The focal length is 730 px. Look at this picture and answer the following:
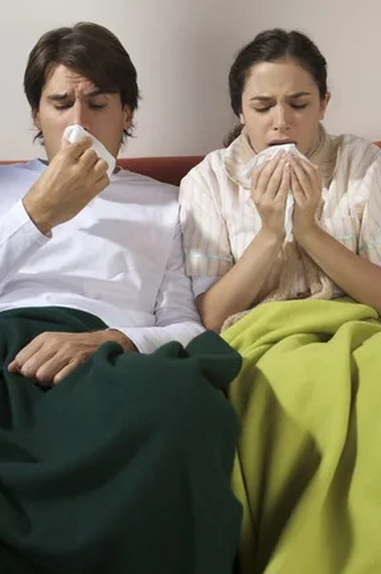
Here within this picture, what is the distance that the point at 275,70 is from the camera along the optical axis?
127cm

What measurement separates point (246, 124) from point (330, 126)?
41cm

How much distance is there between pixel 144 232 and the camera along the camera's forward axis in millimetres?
1303

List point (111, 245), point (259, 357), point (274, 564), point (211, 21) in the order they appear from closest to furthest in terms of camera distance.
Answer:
1. point (274, 564)
2. point (259, 357)
3. point (111, 245)
4. point (211, 21)

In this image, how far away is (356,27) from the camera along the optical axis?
1.61m

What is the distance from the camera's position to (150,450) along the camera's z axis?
719mm

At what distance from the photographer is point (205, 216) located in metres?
1.32

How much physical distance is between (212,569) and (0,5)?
126 centimetres

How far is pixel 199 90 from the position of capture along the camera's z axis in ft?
5.31

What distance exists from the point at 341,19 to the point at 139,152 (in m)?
0.54

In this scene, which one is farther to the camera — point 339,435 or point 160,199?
point 160,199

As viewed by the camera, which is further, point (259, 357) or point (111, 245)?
point (111, 245)

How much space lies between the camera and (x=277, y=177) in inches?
45.5

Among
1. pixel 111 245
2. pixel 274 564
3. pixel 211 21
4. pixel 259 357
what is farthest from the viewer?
pixel 211 21

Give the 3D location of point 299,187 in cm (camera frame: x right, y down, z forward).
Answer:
(17, -16, 116)

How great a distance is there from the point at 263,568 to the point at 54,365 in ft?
1.16

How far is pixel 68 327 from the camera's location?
1065mm

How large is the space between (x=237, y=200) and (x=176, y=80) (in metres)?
0.43

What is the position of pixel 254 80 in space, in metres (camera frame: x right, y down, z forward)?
(0.11, -0.37, 1.29)

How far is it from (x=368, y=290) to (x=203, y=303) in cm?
28

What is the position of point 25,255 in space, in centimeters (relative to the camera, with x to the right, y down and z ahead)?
(-25, -5, 110)

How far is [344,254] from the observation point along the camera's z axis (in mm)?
1187
